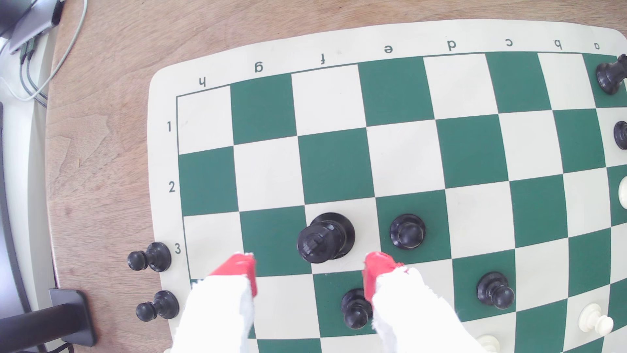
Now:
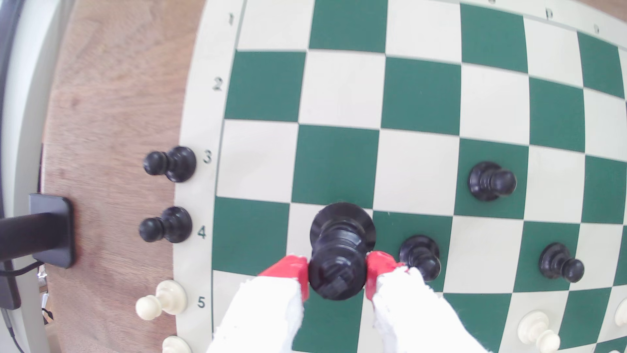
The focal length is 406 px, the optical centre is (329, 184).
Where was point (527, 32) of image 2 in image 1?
[429, 72]
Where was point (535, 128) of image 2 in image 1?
[448, 170]
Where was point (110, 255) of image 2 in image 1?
[123, 332]
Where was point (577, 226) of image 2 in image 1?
[512, 251]
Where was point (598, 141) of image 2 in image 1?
[524, 162]
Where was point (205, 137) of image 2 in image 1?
[173, 233]
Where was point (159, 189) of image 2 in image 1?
[148, 278]
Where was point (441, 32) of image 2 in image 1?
[345, 102]
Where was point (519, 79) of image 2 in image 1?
[425, 125]
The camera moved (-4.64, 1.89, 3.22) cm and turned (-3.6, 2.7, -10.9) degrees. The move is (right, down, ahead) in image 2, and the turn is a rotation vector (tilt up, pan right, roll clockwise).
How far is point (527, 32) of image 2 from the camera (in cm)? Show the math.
Same point in image 1: (429, 72)
Lens distortion: too large to triangulate
Depth by eye ~ 17.3 cm
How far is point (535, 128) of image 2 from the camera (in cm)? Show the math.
Same point in image 1: (448, 170)
Lens distortion: too large to triangulate
Depth by eye ~ 17.3 cm
